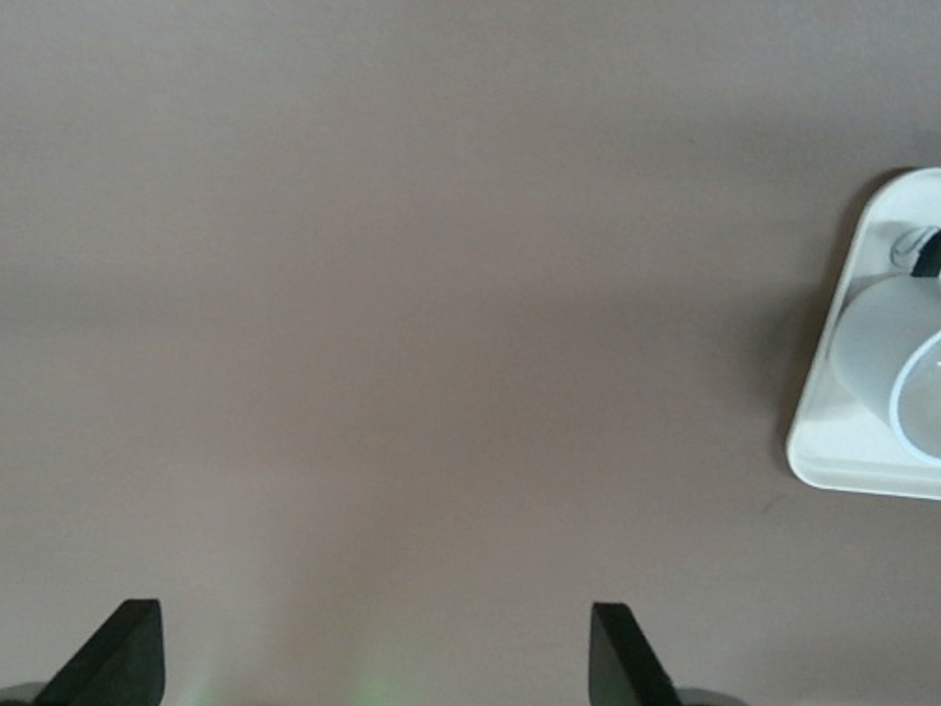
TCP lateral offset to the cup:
27.7 centimeters to the right
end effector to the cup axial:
22.6 centimeters
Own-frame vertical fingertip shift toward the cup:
up
